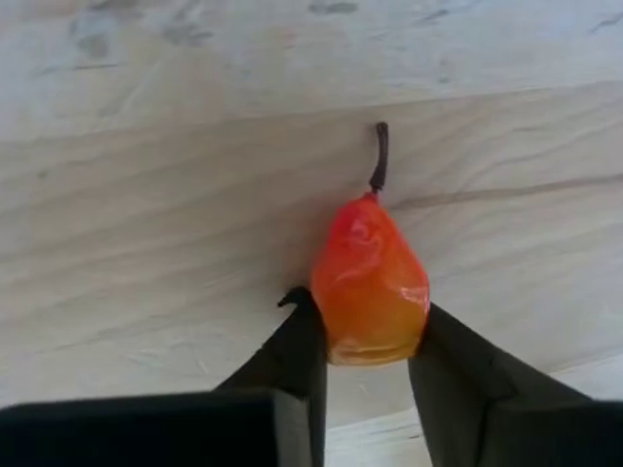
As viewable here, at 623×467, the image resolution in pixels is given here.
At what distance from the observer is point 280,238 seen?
10.0 cm

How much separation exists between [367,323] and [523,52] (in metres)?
0.072

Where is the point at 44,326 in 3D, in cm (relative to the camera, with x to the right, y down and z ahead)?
(-5.9, 2.1, 9.5)

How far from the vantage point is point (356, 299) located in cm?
8.8

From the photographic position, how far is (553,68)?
0.325 feet

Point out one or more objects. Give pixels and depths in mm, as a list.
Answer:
- small pear [367, 288]: 88 mm

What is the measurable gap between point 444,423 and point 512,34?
8.5 cm

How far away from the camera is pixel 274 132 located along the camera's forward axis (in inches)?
3.55

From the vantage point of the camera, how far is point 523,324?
0.433ft

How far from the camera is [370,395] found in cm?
12.7

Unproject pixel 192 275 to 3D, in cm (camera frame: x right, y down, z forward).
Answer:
(-2.7, 1.0, 9.8)

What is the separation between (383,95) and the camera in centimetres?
9.2

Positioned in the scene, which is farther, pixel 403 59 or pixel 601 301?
pixel 601 301

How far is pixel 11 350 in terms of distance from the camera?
9.6 centimetres

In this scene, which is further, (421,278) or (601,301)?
(601,301)

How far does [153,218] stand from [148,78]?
0.093ft

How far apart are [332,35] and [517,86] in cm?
4.7

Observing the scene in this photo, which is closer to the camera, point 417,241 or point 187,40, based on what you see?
point 187,40
